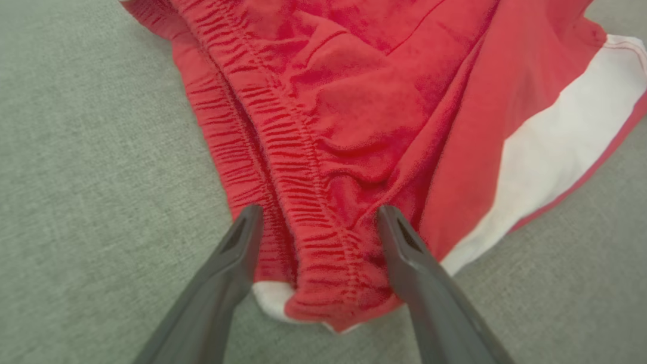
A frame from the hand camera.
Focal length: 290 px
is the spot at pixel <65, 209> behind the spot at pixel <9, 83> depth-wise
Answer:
no
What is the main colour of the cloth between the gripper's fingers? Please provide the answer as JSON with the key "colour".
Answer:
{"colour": "red"}
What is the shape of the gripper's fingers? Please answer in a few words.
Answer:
Long and narrow, with blunt tips
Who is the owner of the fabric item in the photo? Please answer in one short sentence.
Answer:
The owner cannot be determined from the photo.
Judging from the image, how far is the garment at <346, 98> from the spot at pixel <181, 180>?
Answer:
74 mm
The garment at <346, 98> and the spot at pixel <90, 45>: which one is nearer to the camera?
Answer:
the garment at <346, 98>
